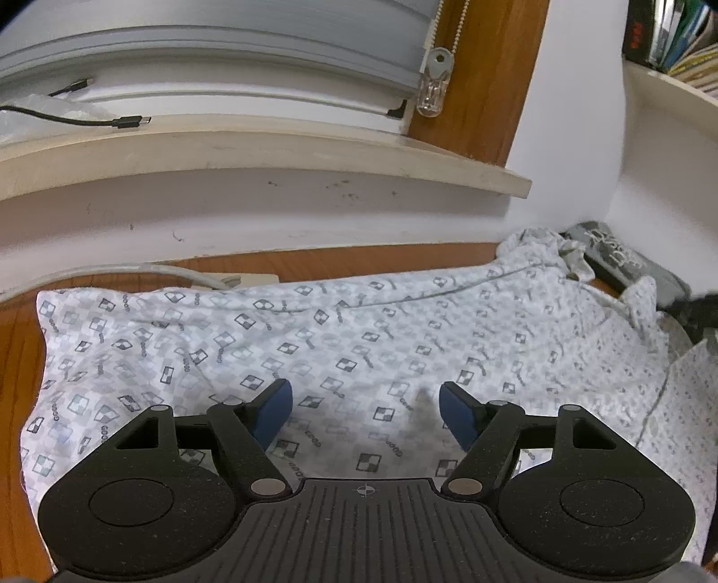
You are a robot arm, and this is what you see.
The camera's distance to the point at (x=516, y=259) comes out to 32.6 cm.
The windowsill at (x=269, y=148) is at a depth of 20.0 cm.
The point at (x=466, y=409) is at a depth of 11.3 cm.
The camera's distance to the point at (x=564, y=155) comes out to 46.1 cm.
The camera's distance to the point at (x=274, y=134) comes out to 19.7 cm.
